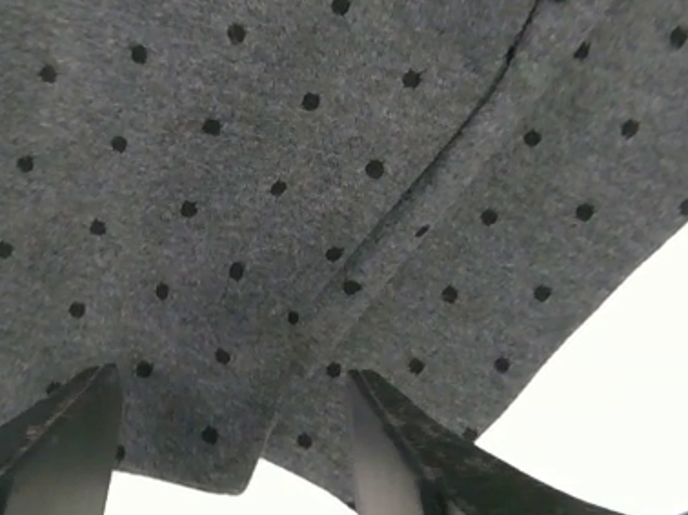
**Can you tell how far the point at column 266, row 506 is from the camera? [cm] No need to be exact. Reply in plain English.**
Measured from the camera, the point at column 266, row 506 is 22 cm away.

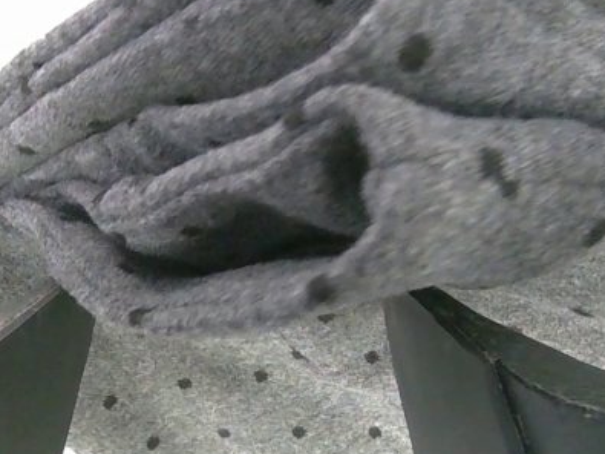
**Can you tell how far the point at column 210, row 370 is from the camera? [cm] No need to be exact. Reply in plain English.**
Measured from the camera, the point at column 210, row 370 is 15 cm away.

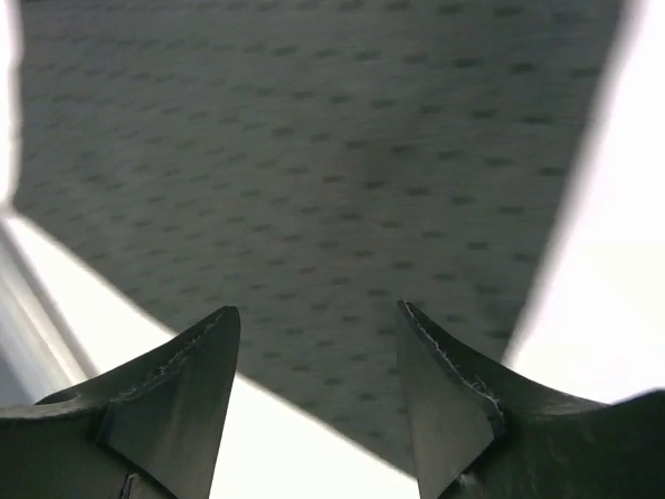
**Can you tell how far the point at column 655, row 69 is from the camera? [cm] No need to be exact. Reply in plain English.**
Measured from the camera, the point at column 655, row 69 is 16 cm away.

